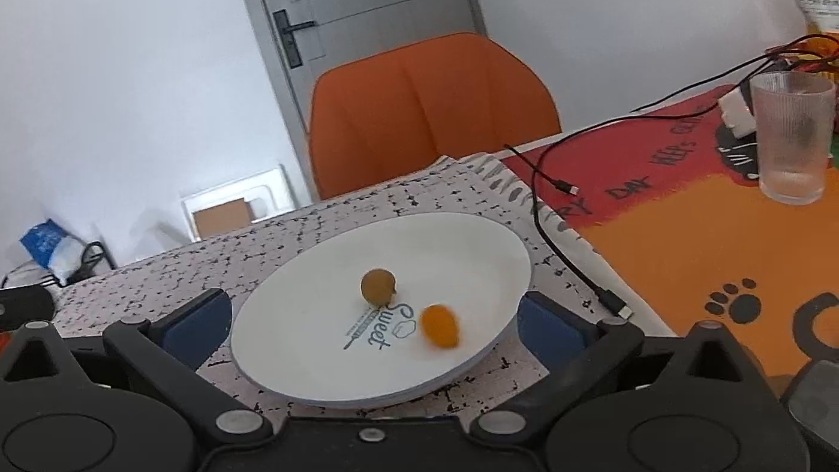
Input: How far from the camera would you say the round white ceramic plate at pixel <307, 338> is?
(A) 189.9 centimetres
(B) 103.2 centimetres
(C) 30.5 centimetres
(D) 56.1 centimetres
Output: (C)
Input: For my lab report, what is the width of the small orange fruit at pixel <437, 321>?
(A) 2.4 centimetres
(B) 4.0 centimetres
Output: (A)
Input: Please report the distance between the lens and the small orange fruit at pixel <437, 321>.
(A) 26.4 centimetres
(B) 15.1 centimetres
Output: (A)
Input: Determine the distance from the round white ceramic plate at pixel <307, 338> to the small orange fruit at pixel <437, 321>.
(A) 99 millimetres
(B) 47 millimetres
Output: (A)
